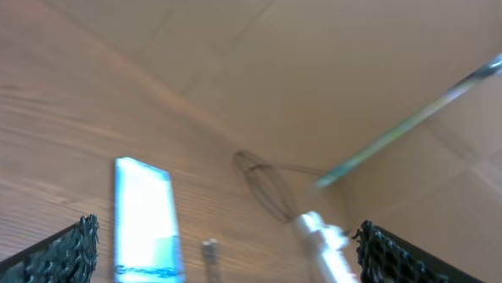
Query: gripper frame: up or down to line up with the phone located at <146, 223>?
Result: down
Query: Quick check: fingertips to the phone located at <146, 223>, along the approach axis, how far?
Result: 16.6 cm
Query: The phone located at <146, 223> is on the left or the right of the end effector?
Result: left
